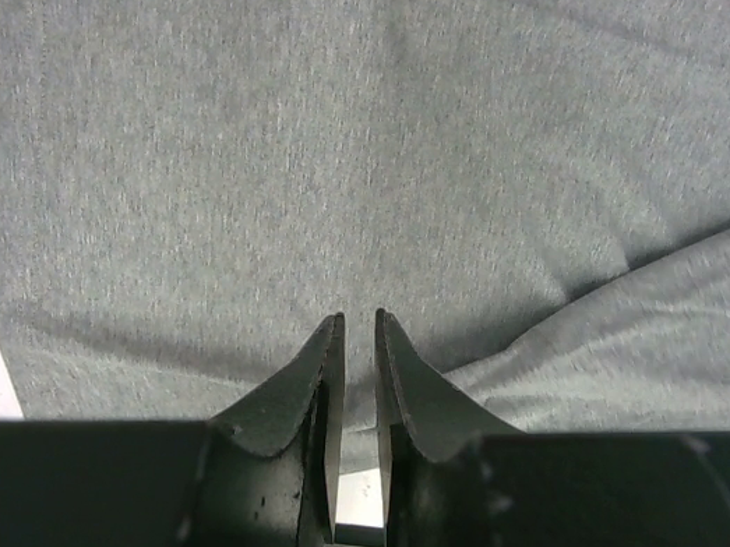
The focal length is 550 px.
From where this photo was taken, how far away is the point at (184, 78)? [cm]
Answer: About 24.2 centimeters.
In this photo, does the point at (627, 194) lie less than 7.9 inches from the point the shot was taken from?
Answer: No.
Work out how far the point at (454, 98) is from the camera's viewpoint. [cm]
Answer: About 25.4 centimeters.
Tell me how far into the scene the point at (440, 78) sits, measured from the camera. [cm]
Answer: About 25.0 centimeters.
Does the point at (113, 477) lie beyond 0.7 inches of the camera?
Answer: Yes.
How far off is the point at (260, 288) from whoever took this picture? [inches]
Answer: About 11.2 inches.
